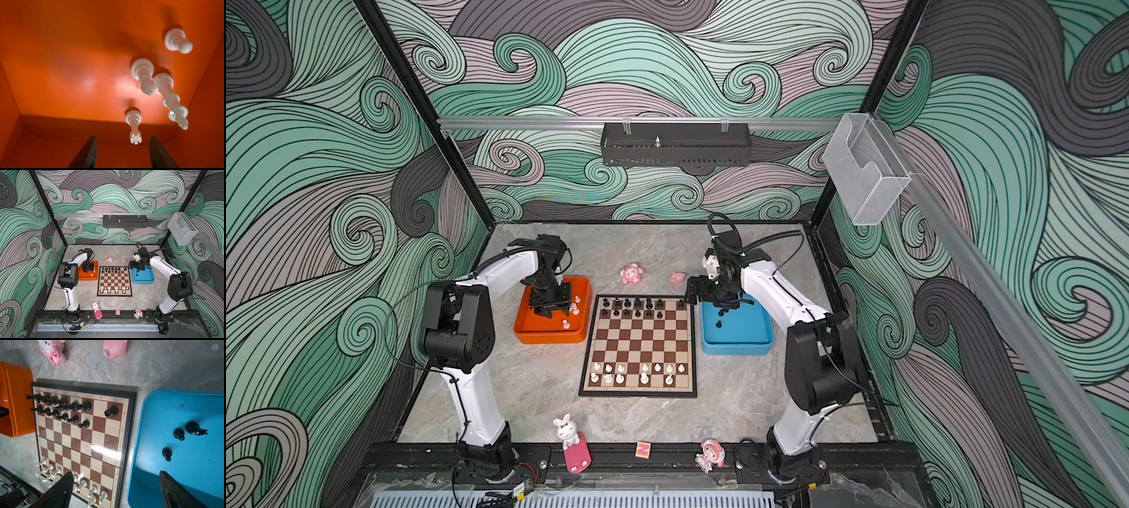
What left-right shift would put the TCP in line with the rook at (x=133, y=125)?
0.5 inches to the right, approximately.
